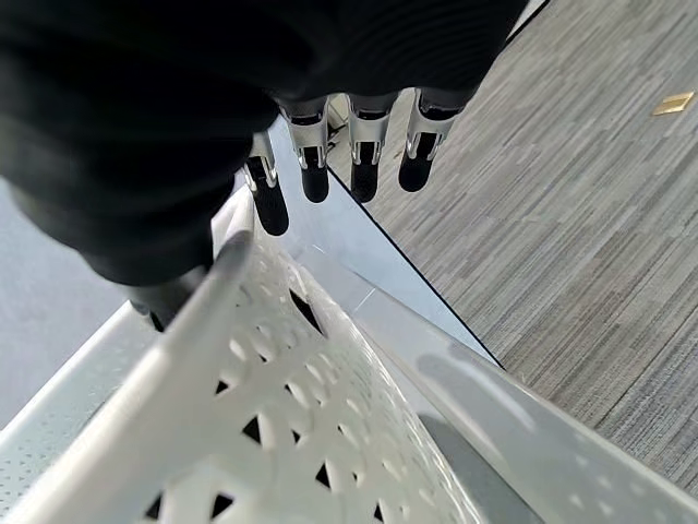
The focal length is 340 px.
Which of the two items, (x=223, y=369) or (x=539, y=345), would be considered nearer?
(x=223, y=369)

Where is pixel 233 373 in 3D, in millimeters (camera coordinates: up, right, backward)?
(-17, -18, -63)

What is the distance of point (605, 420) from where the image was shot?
0.811m

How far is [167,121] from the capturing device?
55 millimetres

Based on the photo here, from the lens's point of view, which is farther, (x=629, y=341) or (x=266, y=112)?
(x=629, y=341)

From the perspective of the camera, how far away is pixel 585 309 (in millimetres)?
1024

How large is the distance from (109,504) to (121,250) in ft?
0.144

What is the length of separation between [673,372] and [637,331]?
0.134 meters

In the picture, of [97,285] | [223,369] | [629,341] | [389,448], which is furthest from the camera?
[629,341]

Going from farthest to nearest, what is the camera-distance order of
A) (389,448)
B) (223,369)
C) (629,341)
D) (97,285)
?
(629,341), (97,285), (389,448), (223,369)

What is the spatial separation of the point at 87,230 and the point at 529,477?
0.174 m

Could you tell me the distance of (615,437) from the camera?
77.7 cm

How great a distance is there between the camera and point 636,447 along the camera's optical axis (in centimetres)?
74.2

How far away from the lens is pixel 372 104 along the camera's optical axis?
12.3 cm

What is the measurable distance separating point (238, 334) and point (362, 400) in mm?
59

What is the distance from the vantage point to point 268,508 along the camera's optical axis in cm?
6.1

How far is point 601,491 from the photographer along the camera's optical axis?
12.3 cm

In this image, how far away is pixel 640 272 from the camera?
3.221ft

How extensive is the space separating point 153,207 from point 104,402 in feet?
1.038

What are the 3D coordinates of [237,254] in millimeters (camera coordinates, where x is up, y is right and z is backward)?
(6, -23, -84)

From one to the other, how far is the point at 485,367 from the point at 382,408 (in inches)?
3.50

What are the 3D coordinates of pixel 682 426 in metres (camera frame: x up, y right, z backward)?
(-0.309, 0.732, -0.710)

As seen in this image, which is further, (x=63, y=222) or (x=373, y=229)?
(x=373, y=229)
